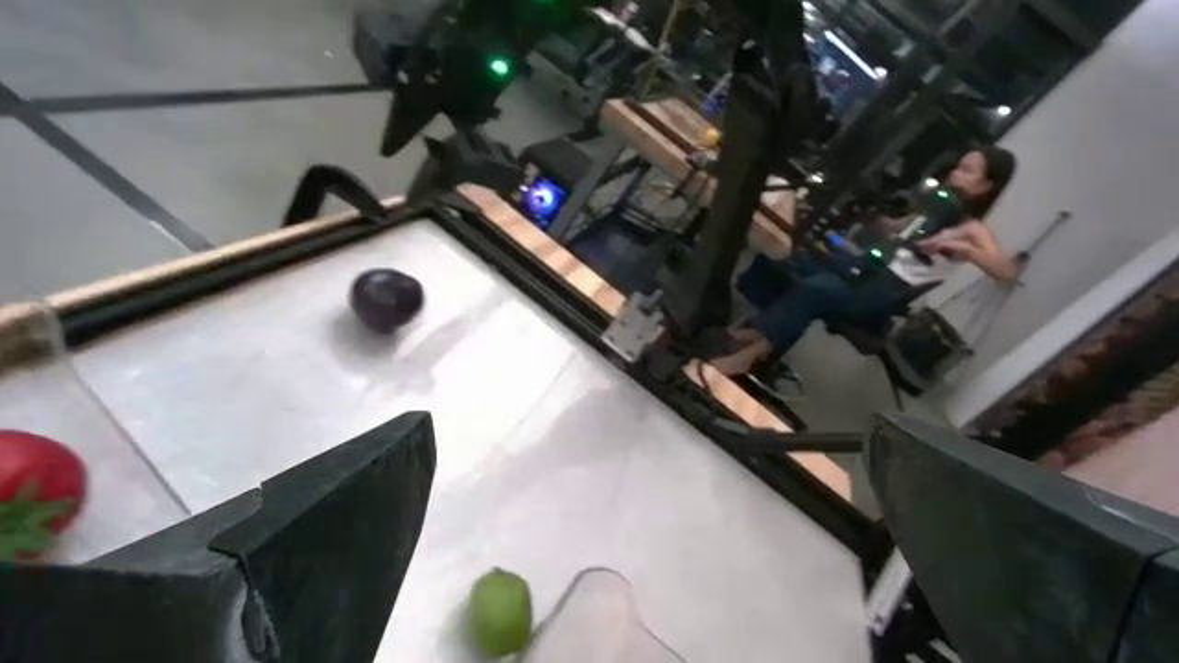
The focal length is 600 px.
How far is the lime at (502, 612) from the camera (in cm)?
41.8
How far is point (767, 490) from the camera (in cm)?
77.9
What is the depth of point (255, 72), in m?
2.734
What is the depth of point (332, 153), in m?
2.613
